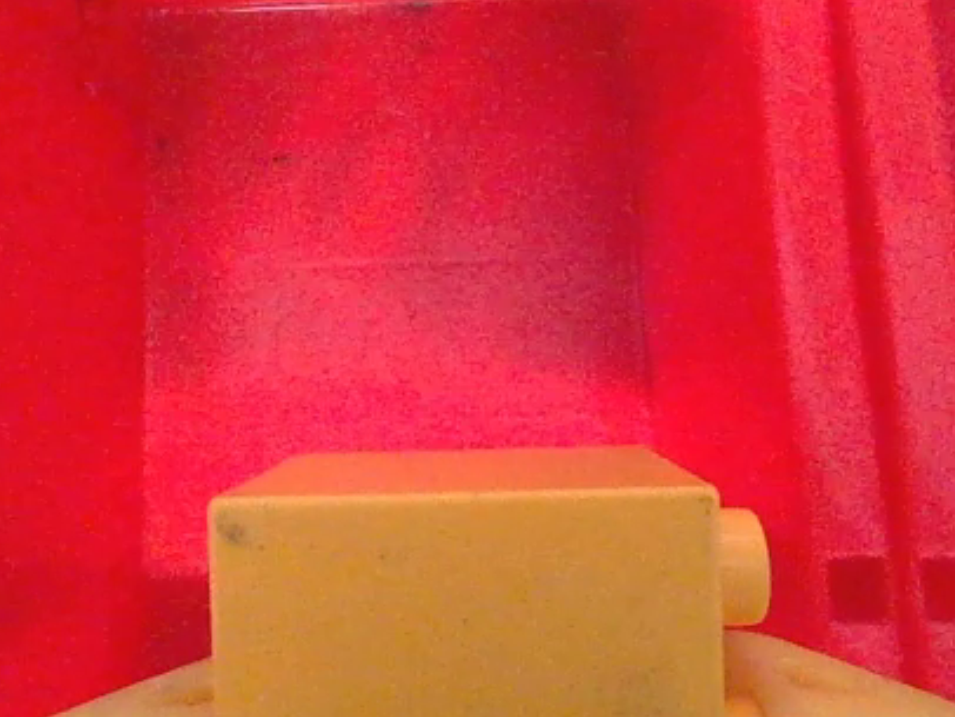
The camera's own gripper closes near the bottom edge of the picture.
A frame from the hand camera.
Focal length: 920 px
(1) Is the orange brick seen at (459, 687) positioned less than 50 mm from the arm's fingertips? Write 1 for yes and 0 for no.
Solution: 1
